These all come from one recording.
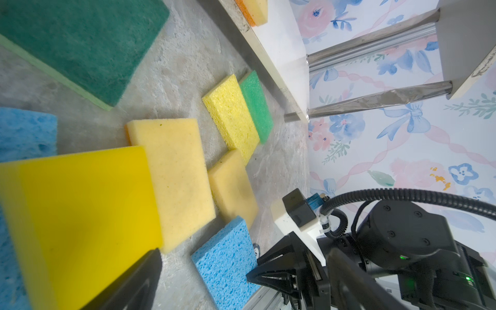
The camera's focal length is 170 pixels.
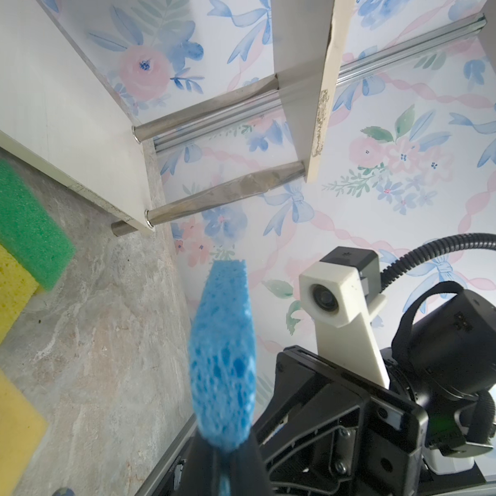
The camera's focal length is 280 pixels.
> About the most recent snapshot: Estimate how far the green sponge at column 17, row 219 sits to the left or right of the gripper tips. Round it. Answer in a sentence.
Relative to the jaws, the side-to-side position of the green sponge at column 17, row 219 is 8 inches left.
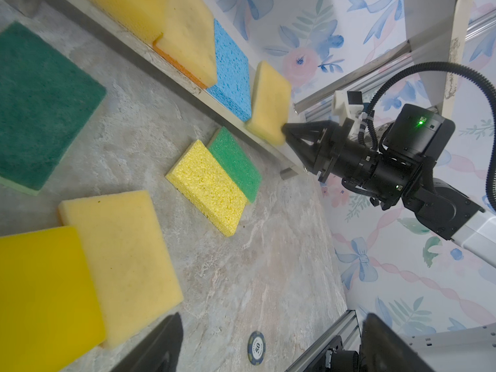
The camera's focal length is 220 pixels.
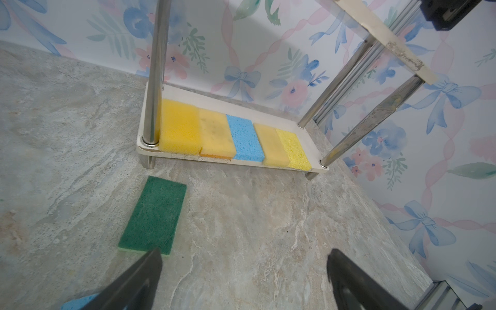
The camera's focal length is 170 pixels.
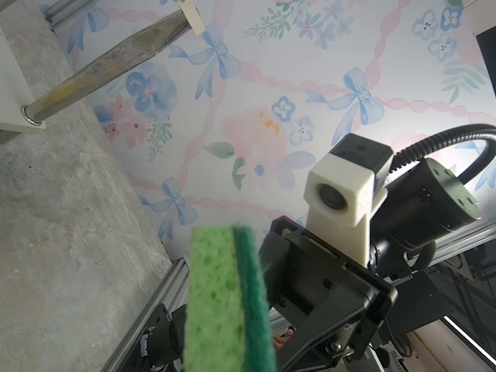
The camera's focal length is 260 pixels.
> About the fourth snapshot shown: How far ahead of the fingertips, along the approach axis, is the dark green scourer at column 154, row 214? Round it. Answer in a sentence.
Measured along the approach axis, the fingertips are short of the dark green scourer at column 154, row 214 by 6 inches.
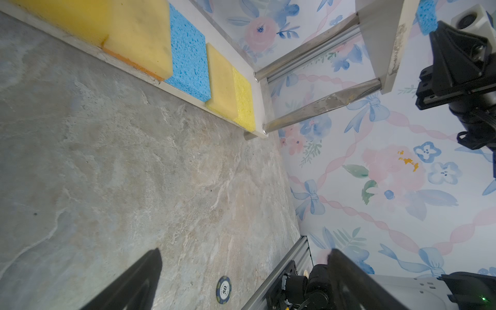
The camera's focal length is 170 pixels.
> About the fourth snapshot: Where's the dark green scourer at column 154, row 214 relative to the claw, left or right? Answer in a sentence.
With the gripper as reference, the dark green scourer at column 154, row 214 sits to the left.
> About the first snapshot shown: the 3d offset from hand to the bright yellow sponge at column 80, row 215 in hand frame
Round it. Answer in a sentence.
The three-part move needed to put the fingertips on the bright yellow sponge at column 80, row 215 is 4 inches left, 1 inch up and 1 inch forward.
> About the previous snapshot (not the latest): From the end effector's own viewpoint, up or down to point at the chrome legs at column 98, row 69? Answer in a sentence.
For the jaws to point directly at the chrome legs at column 98, row 69, the camera frame direction is up.
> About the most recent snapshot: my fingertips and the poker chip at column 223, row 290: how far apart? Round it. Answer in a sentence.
The distance from the fingertips to the poker chip at column 223, row 290 is 11 inches.
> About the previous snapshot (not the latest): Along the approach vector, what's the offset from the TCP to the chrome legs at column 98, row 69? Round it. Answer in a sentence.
Along the gripper's pointing direction, the chrome legs at column 98, row 69 lie ahead of the fingertips by 13 inches.
